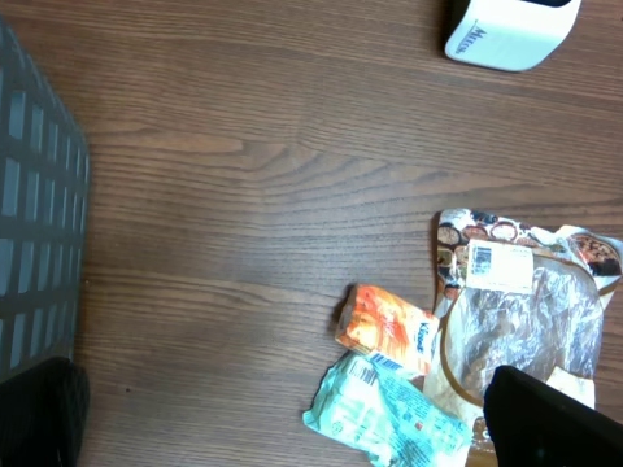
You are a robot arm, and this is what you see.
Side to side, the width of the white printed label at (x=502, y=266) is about 5 centimeters.
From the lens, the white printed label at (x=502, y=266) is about 34 centimeters away.
